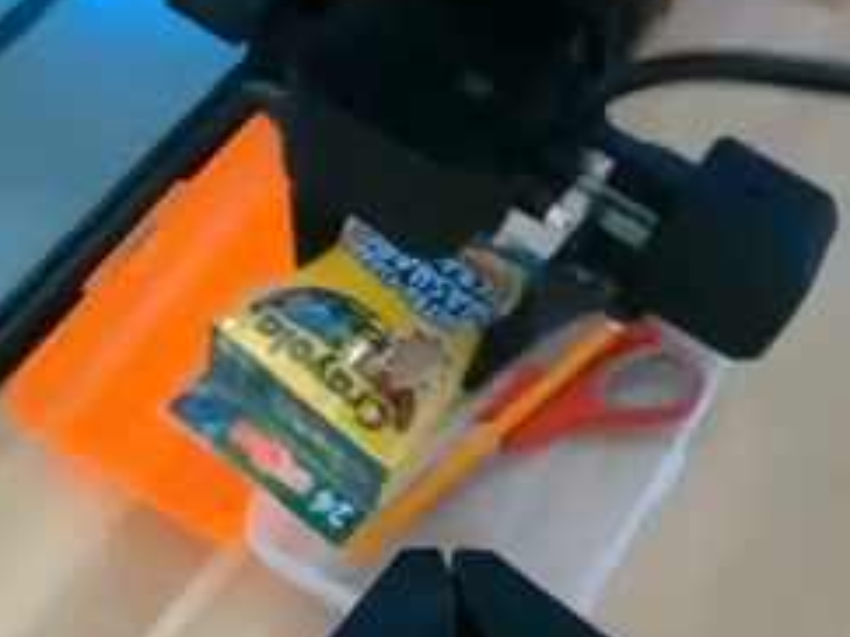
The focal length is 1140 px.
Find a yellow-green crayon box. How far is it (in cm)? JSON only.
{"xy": [320, 400], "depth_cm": 32.9}
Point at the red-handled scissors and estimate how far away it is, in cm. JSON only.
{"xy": [641, 390], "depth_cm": 48.9}
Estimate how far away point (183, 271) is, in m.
0.566
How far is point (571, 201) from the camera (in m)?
0.296
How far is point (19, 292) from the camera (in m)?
0.554
